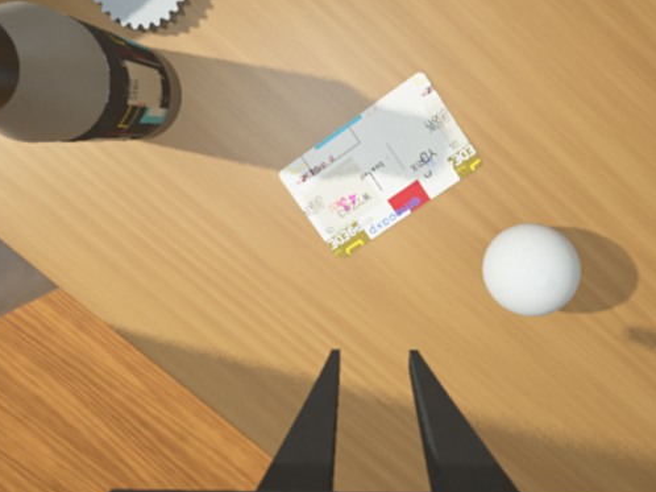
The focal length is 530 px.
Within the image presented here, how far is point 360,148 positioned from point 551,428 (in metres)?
0.179

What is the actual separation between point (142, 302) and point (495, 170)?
0.639 ft

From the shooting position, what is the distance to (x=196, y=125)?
0.264 m

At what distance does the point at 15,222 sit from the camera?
28.3 centimetres

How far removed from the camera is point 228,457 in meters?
1.211

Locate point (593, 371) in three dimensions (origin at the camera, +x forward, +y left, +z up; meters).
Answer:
(0.273, -0.138, -0.065)

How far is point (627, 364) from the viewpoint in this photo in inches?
10.68

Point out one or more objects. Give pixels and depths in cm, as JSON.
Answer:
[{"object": "ball", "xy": [531, 269], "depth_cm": 22.4}, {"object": "card", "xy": [381, 166], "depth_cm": 26.0}, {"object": "bottle", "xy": [44, 75], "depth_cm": 16.4}]

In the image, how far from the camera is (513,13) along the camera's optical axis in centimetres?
24.1

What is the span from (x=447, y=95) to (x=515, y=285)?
95mm

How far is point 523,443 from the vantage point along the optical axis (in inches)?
11.21

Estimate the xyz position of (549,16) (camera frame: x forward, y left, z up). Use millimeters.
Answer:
(240, -103, 107)

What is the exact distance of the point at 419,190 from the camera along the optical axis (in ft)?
0.856

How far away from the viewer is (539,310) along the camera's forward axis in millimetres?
231
